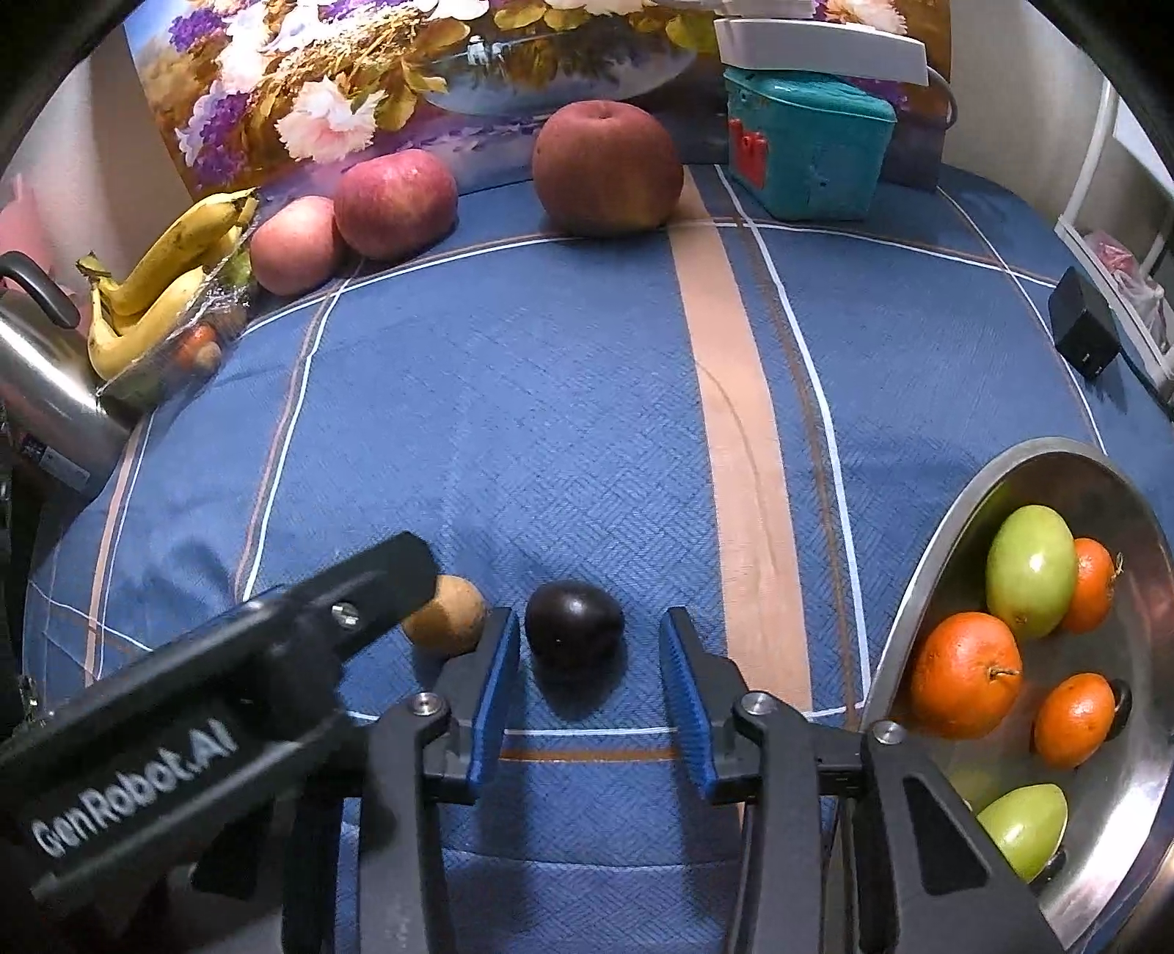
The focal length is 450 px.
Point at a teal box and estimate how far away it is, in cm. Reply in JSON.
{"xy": [808, 147], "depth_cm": 14.9}
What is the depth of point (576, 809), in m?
0.112
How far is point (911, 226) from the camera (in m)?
0.185
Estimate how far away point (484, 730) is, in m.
0.076
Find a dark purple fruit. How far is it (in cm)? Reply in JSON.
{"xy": [574, 624], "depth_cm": 11.4}
